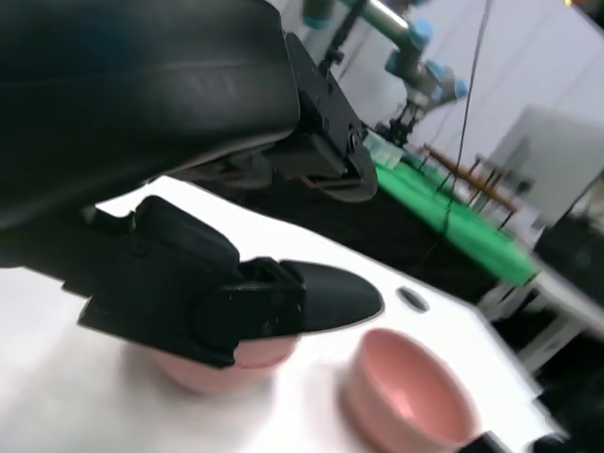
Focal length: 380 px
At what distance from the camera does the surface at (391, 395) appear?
379 millimetres from the camera.
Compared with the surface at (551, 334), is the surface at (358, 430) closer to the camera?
Yes.
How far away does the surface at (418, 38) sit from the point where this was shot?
Approximately 1196 millimetres.
